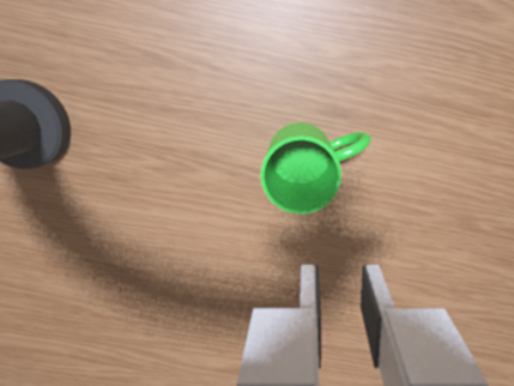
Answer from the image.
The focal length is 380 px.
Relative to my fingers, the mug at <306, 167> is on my left.
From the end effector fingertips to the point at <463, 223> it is 37cm.
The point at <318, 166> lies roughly 30cm from the fingertips.
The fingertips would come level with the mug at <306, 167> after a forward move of 30cm.
